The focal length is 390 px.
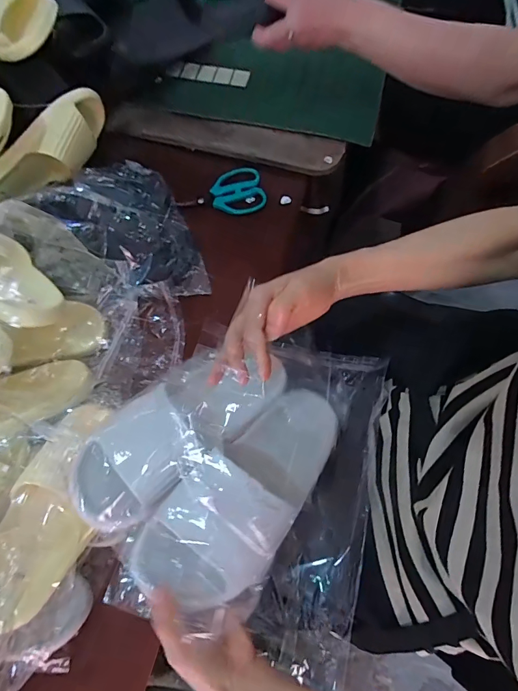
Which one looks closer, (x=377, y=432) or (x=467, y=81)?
(x=377, y=432)

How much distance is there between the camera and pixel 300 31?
0.577 metres

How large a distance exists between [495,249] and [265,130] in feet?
1.576

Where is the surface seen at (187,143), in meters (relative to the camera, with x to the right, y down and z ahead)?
(-0.123, -0.340, 0.722)

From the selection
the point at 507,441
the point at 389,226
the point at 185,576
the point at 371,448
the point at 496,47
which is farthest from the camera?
the point at 389,226

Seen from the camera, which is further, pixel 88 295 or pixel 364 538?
pixel 88 295

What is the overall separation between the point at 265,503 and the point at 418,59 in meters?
0.619

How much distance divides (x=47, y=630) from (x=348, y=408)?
0.436m

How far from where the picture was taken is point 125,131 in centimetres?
73.7

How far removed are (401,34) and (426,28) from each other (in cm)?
3.1

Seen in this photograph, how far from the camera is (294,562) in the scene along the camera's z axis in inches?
16.84

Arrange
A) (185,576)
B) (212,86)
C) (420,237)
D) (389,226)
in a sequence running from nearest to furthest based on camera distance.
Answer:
(185,576), (420,237), (212,86), (389,226)

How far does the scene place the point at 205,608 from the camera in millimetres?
312

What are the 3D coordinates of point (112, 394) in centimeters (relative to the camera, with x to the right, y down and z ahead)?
(-18.2, 6.6, 48.6)

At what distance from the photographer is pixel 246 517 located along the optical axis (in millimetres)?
334

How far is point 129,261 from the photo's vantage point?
57.7 centimetres

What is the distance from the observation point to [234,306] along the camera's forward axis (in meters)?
0.633

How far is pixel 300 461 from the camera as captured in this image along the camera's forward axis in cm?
41.6

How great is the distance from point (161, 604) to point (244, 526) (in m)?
0.094

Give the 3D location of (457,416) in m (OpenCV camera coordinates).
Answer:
(0.185, 0.069, 0.355)

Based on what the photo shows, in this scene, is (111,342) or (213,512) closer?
(213,512)

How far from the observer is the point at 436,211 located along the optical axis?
0.824 meters

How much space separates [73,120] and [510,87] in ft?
2.041
